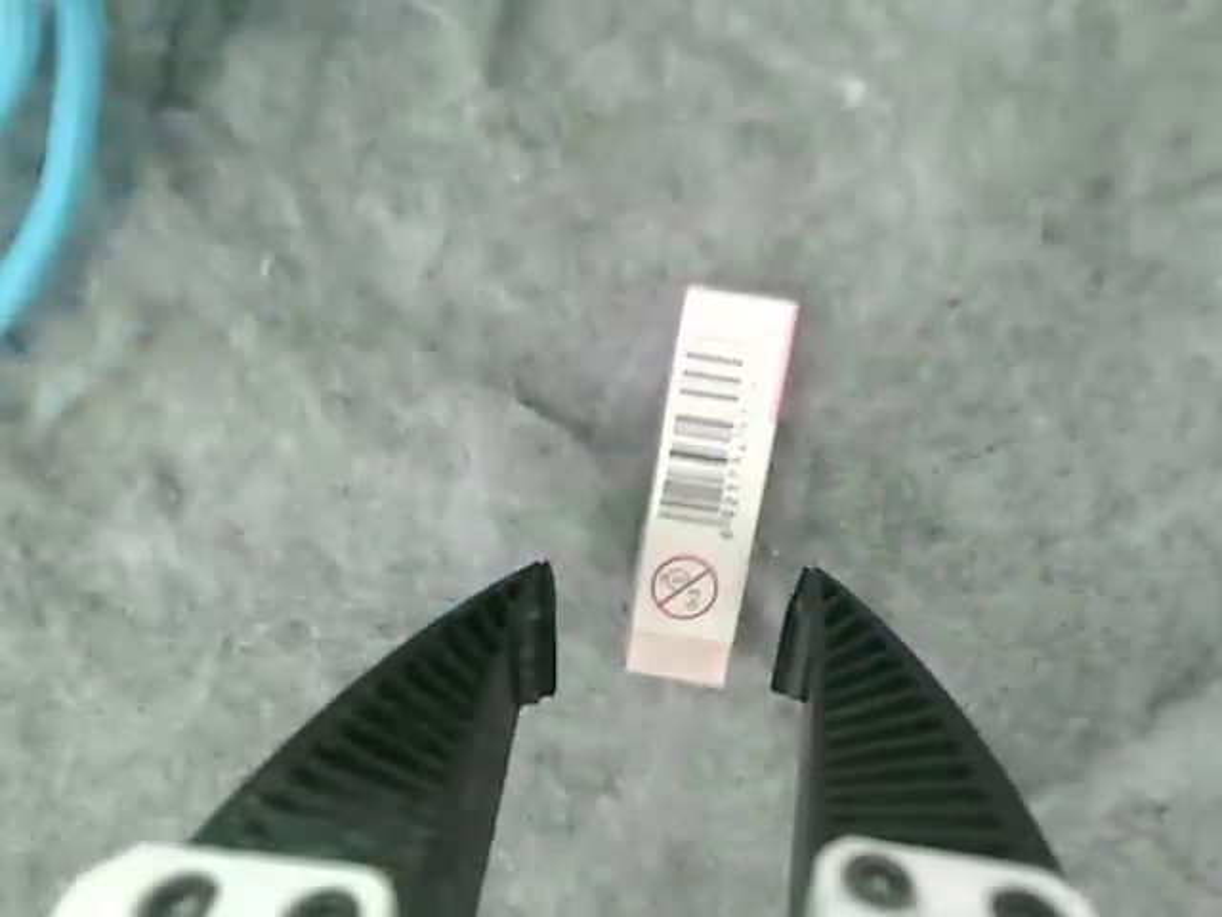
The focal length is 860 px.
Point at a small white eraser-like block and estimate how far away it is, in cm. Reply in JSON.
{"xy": [736, 339], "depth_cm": 12.0}
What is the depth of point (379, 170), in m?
0.127
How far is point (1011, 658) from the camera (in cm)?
14.8
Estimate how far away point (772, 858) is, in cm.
15.4
